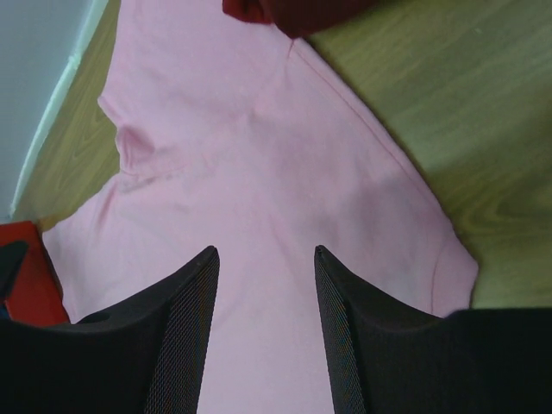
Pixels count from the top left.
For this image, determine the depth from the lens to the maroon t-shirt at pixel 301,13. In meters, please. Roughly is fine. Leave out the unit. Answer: 0.16
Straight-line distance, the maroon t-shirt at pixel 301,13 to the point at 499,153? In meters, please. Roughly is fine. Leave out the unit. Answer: 0.11
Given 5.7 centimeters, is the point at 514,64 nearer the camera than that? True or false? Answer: False.
